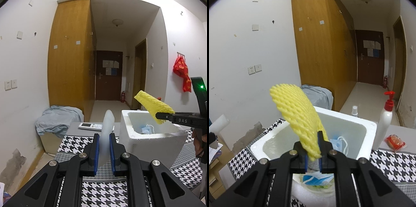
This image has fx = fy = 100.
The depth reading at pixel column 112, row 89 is 3.99m.
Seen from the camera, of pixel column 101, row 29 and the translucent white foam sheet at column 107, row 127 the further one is pixel column 101, row 29.
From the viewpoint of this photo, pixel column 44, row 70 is 1.22m away.
